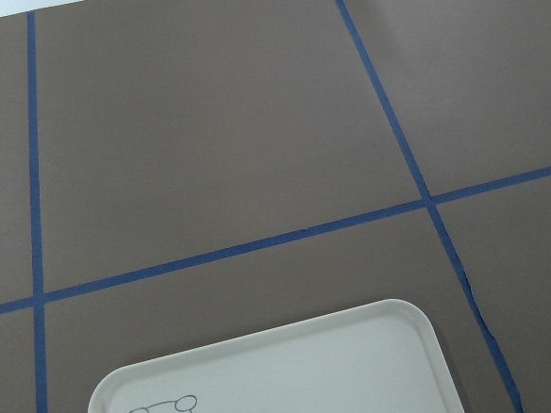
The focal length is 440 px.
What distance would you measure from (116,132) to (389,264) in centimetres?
33.3

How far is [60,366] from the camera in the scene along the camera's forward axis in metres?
0.398

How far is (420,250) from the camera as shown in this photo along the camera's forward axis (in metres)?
0.434

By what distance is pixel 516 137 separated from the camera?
0.486m

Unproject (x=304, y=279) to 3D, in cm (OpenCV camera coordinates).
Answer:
(2.8, 7.1, 42.5)

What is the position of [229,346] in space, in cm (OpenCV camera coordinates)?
(-4.1, 12.7, 39.7)

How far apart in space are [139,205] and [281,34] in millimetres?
281

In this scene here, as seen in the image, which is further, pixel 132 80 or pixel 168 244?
pixel 132 80

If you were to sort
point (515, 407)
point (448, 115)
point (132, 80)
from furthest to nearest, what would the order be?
point (132, 80) > point (448, 115) > point (515, 407)

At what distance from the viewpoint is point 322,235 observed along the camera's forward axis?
1.455 feet

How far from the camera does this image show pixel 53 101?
1.716 feet

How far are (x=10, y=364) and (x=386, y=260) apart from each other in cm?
36.2

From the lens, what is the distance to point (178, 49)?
55.2cm

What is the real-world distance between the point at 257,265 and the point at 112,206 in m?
0.167

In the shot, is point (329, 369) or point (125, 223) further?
point (125, 223)

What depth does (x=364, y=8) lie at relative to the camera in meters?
0.573

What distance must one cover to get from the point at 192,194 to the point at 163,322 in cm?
13.5

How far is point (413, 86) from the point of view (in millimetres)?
519

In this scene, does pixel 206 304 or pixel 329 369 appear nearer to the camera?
pixel 329 369

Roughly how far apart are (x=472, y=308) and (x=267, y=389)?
0.668ft

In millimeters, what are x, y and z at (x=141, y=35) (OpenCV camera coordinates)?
(-171, -218, 563)

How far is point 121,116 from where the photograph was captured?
51.1 cm

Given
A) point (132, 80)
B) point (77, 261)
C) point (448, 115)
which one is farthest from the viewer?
point (132, 80)
